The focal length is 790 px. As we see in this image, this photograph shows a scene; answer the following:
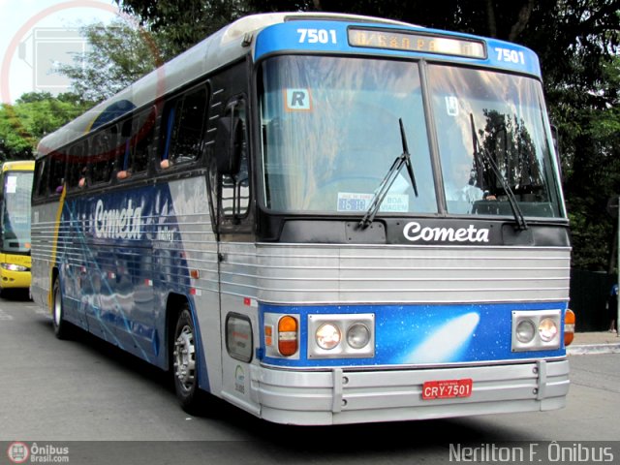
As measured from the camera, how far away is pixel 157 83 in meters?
8.80

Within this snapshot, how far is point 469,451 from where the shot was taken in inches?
253

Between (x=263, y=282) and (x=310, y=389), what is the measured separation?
850 mm

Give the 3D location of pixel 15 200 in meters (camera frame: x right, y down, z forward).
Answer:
(-8.66, -0.95, 23.14)

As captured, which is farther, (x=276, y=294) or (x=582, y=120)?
(x=582, y=120)

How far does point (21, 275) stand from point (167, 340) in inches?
624

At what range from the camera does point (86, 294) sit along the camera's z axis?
1178 centimetres

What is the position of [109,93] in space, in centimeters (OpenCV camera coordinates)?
(-915, -636, 3606)

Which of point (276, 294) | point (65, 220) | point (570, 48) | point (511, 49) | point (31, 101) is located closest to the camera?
point (276, 294)

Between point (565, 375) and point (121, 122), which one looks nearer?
point (565, 375)

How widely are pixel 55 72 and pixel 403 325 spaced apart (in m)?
33.1

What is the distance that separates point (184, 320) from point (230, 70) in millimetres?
2576

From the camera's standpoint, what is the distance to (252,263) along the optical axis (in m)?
6.00

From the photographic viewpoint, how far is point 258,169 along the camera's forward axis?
5.84 metres

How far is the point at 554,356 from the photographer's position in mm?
6312

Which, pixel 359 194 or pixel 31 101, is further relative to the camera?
pixel 31 101

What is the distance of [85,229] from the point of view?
11828mm

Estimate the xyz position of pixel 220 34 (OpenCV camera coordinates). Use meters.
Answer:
(-0.80, -1.77, 7.05)

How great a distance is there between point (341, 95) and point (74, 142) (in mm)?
8226

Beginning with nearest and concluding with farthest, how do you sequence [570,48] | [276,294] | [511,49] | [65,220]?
1. [276,294]
2. [511,49]
3. [65,220]
4. [570,48]

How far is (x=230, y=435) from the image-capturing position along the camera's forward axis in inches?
274

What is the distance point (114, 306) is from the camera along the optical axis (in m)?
10.2

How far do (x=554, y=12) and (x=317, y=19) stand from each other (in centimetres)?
1058
